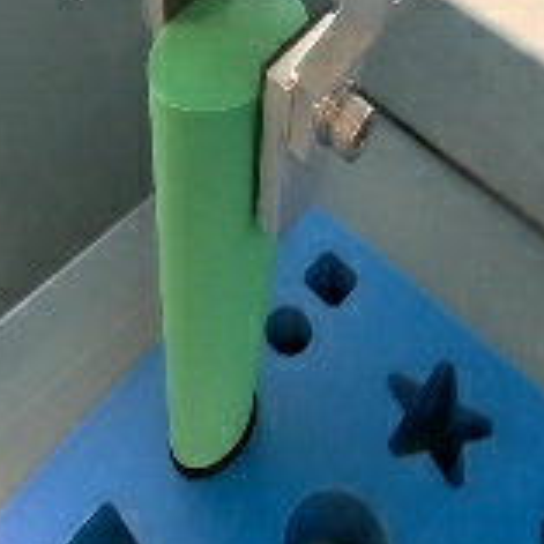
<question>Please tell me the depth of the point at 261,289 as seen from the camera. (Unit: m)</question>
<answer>The camera is 0.169 m from the point at 261,289.</answer>
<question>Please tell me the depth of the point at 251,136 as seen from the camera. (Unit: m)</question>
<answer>The camera is 0.124 m from the point at 251,136.</answer>
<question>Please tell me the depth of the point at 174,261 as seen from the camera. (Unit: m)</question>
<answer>The camera is 0.151 m from the point at 174,261.</answer>
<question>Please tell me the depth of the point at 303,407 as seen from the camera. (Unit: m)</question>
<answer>The camera is 0.247 m from the point at 303,407.</answer>
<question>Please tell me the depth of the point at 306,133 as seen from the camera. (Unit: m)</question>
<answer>The camera is 0.114 m from the point at 306,133.</answer>
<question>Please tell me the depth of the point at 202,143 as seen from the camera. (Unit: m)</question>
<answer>The camera is 0.121 m from the point at 202,143.</answer>
